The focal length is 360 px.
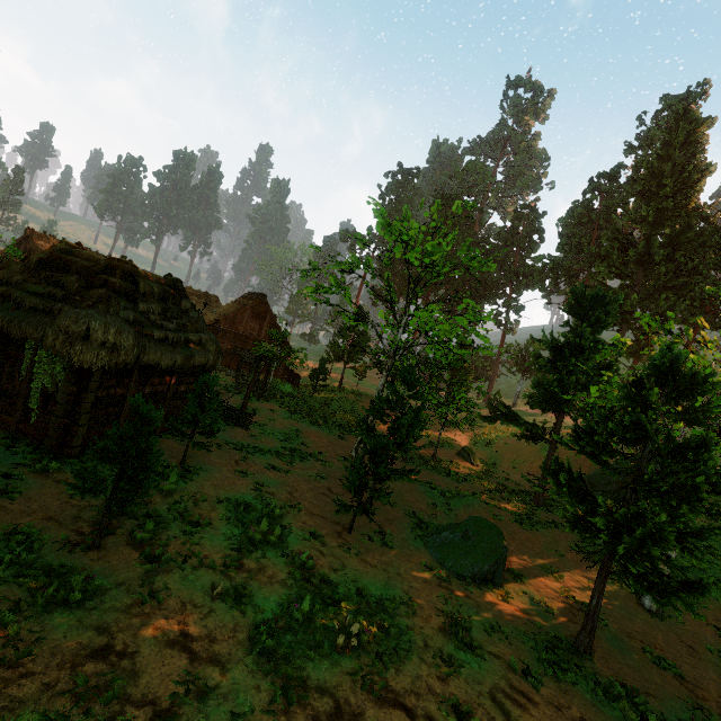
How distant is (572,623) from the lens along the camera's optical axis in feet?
37.1

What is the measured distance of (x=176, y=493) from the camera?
38.1ft

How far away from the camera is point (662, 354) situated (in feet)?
31.9

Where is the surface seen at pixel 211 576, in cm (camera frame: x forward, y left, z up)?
(871, 361, -521)

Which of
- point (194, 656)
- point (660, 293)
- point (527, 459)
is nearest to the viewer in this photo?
point (194, 656)

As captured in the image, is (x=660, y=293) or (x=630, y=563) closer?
(x=630, y=563)

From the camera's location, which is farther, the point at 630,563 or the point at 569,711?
the point at 630,563

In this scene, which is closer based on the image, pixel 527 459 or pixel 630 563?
pixel 630 563

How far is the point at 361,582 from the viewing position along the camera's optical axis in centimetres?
1018

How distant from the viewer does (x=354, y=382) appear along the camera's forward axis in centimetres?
5250

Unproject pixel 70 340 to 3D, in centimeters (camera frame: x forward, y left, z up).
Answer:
(1091, 878, 60)

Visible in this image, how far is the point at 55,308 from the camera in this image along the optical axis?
1132 centimetres

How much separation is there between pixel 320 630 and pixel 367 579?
2616mm

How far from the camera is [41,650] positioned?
5961 mm

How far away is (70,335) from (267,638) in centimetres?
1014

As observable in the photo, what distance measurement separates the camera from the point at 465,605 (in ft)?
35.1

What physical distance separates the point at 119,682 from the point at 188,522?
4.63 m

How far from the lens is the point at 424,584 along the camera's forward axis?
437 inches

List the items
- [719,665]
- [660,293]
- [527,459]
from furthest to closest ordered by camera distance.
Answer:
[660,293], [527,459], [719,665]

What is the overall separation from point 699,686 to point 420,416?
11.1 m

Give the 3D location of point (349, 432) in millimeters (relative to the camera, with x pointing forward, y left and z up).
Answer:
(25312, 751, -5023)

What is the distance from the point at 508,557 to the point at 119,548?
13471mm

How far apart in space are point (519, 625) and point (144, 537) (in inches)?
421
